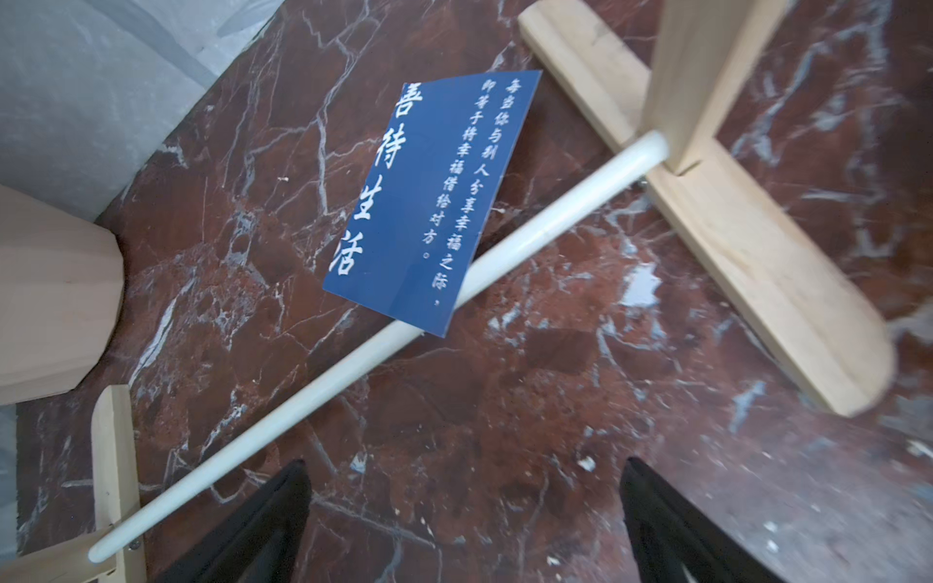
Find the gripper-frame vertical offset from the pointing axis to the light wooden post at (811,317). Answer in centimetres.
Up by 2.6 cm
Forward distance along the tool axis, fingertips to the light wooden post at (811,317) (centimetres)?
3.9 cm
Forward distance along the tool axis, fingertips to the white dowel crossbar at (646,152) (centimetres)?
8.5 cm
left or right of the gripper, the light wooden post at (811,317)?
Right
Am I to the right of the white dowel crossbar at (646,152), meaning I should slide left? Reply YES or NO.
NO
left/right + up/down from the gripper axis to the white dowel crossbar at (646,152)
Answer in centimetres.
Right by 7.7 cm, up by 7.4 cm
